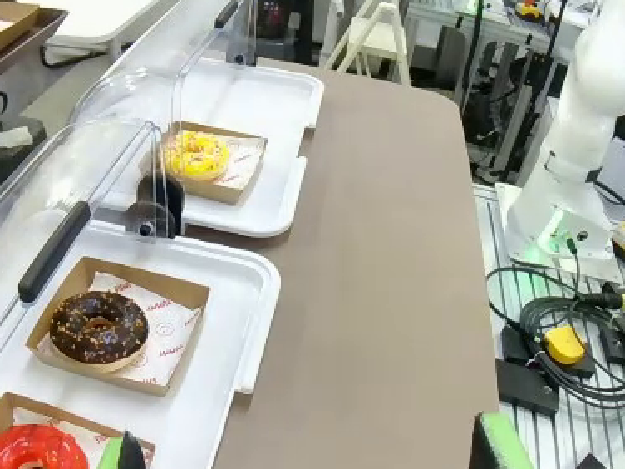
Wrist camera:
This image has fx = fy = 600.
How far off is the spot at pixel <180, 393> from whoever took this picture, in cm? 51.6
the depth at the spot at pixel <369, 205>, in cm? 80.3
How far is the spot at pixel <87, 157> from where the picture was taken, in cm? 48.5
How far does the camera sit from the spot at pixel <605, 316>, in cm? 90.9
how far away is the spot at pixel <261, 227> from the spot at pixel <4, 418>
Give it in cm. 35.3
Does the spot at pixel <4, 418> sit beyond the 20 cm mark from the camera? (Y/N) Y
